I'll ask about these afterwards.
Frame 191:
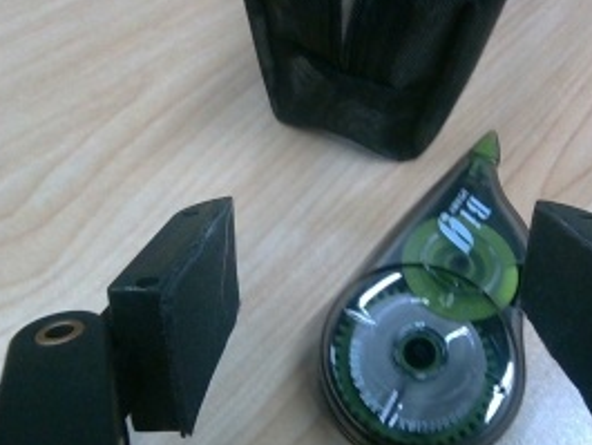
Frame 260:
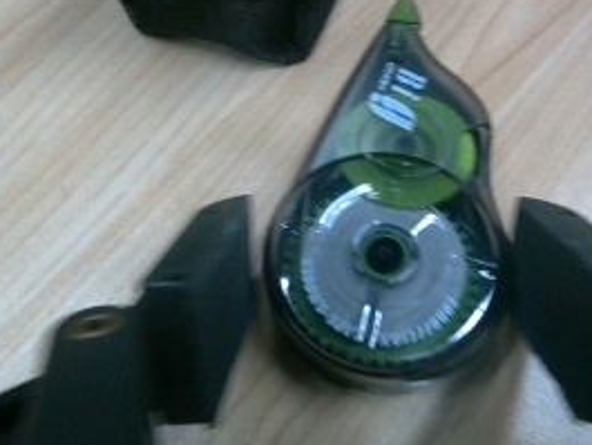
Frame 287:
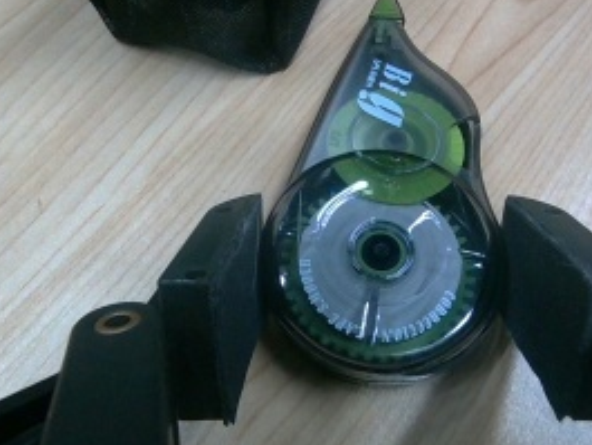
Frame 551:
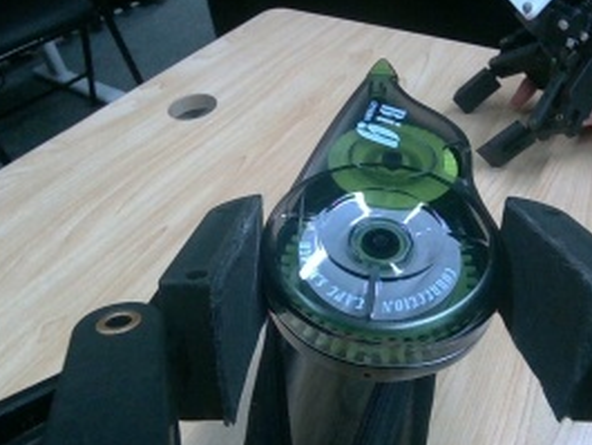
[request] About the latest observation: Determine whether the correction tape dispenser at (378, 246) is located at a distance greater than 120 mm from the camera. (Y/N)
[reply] N
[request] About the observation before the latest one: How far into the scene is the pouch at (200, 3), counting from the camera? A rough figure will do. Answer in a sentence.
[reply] Seen from the camera, the pouch at (200, 3) lies at a depth of 117 mm.
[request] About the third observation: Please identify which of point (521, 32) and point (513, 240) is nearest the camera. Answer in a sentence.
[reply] Between point (521, 32) and point (513, 240), the lens is nearest to point (513, 240).
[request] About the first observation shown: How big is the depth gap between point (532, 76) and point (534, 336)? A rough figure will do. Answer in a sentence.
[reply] The offset in depth of point (532, 76) relative to point (534, 336) is 51 mm.
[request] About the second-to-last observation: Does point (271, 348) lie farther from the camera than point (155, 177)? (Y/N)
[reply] N
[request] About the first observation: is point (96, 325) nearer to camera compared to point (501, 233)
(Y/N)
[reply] Y
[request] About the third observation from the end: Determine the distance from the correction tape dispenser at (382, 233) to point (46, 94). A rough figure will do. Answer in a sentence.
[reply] The distance from the correction tape dispenser at (382, 233) to point (46, 94) is 106 mm.
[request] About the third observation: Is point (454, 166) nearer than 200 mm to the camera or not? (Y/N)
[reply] Y
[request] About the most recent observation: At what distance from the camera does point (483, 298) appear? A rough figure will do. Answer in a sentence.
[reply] By my estimate, point (483, 298) is 87 mm from the camera.
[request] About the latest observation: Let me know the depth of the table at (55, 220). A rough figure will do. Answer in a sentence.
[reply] Seen from the camera, the table at (55, 220) lies at a depth of 397 mm.
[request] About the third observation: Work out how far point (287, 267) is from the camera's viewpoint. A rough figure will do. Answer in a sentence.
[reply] The photo places point (287, 267) at a depth of 87 mm.
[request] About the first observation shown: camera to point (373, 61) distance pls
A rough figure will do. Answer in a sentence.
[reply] Relative to the camera, point (373, 61) sits at a depth of 129 mm.
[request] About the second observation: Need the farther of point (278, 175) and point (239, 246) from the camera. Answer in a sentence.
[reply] Of point (278, 175) and point (239, 246), the camera is farther from point (278, 175).
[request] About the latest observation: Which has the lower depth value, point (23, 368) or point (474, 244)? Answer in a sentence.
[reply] Between point (23, 368) and point (474, 244), the one closer to the camera is point (474, 244).
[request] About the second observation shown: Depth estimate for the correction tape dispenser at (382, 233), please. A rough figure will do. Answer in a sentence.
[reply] The photo places the correction tape dispenser at (382, 233) at a depth of 84 mm.
